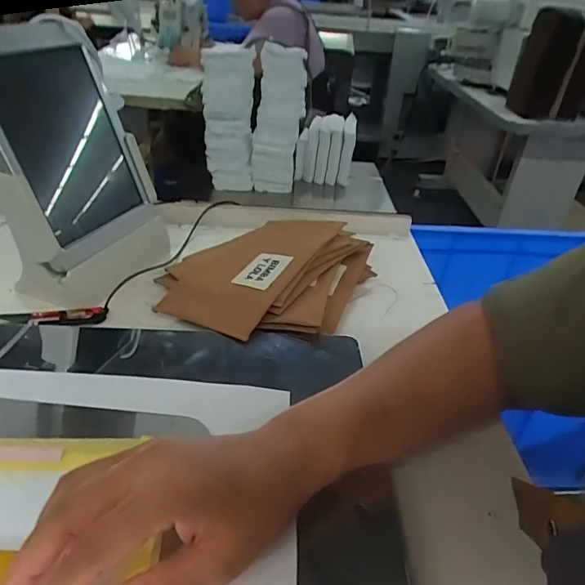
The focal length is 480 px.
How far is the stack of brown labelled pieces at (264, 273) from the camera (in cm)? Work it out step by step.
Opposite edges: (158, 284), (369, 266)
True span ≈ 22.7 cm
Span in pixels = √((369 - 158)² + (284 - 266)²) = 212 px
Depth = focal length · true span / span in pixels = 480 · 22.7 / 212 = 51.4 cm
